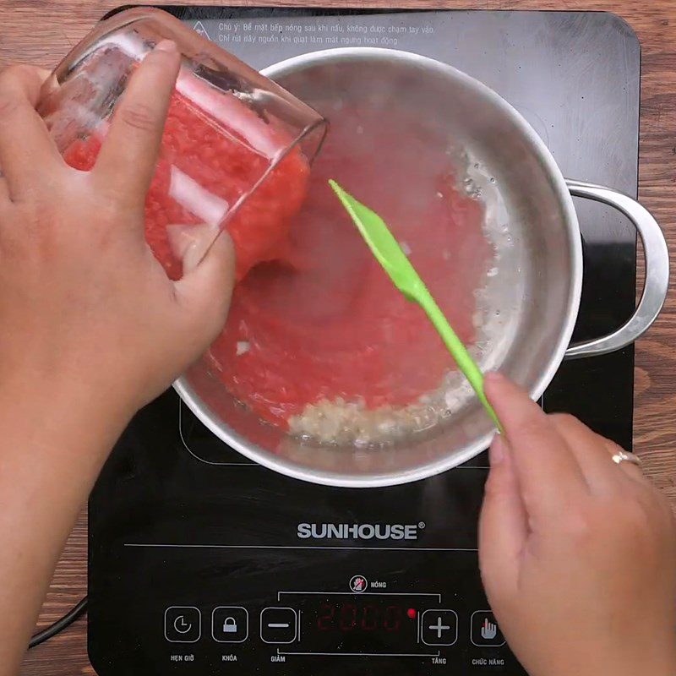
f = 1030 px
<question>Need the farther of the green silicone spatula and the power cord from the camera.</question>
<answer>the power cord</answer>
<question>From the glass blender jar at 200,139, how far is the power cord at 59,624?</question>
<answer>28.9cm</answer>
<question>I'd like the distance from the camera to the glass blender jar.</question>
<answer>45.0cm</answer>
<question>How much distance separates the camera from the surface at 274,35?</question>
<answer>55.2cm</answer>
